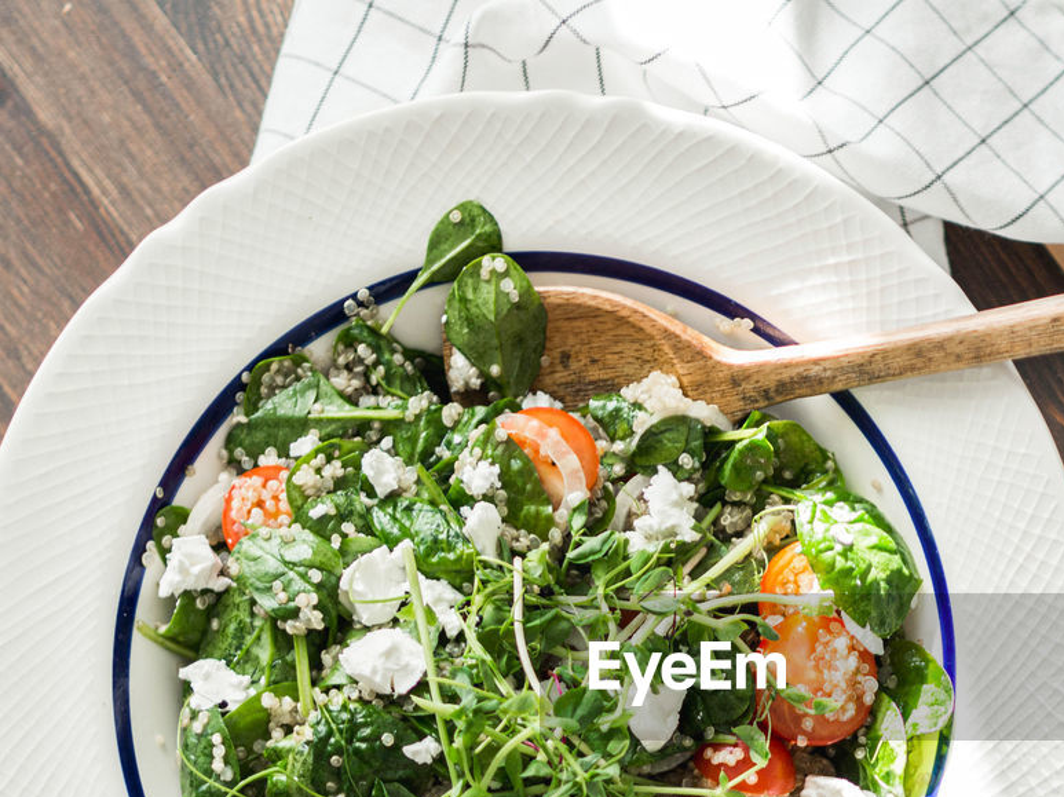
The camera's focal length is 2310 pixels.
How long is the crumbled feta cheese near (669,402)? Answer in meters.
0.029 m.

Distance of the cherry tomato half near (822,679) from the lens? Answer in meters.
0.590 m.

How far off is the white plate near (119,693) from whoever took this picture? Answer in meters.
0.579 m.

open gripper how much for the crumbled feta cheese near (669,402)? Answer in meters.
0.016 m.

